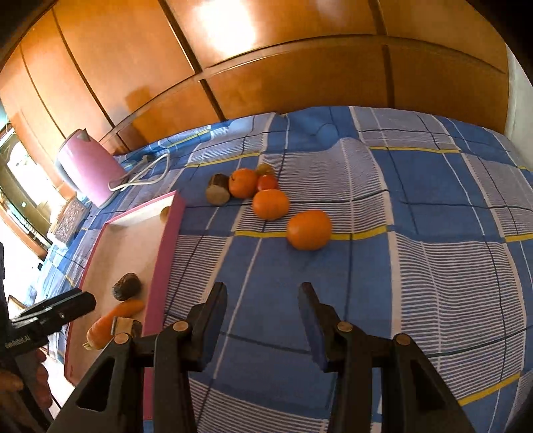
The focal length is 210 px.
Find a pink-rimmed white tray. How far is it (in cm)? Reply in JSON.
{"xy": [167, 253], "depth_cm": 22.2}
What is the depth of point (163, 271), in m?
0.21
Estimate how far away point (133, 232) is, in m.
0.30
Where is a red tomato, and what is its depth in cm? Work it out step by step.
Position in the image: (267, 182)
Opposite edges: (257, 183), (277, 181)
Apparent size = √((277 − 257)² + (183 − 181)²) = 20 px
True size ≈ 2.4 cm
Distance from the camera = focal length × true size / apparent size = 210 × 2.4 / 20 = 25.2 cm
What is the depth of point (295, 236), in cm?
17.6
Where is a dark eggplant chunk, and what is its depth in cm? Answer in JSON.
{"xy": [218, 189], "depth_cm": 25.3}
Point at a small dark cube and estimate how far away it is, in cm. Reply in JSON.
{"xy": [125, 325], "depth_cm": 15.8}
